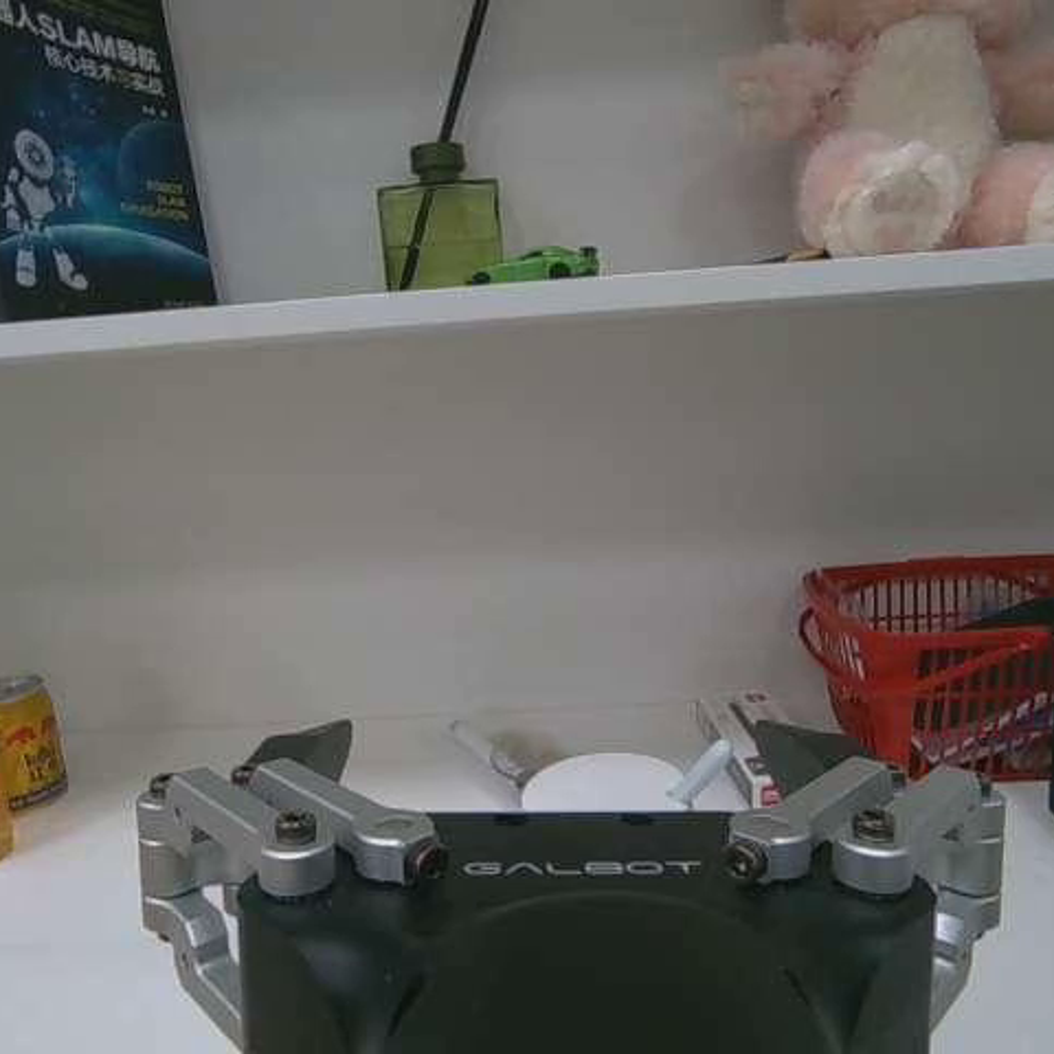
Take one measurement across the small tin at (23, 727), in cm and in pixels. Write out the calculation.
Actual size ≈ 9.7 cm
Edge pixels: (14, 677), (39, 804)
Apparent size = √((39 - 14)² + (804 - 677)²) = 129 px
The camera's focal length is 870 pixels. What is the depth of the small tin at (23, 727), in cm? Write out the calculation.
Distance = focal length × actual size / apparent size = 870 × 9.7 / 129 = 65.4 cm
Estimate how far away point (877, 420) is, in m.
0.69
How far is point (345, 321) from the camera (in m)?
0.45
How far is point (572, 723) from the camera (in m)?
0.72
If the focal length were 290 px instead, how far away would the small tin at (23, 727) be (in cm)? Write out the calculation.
Distance = focal length × actual size / apparent size = 290 × 9.7 / 129 = 21.8 cm
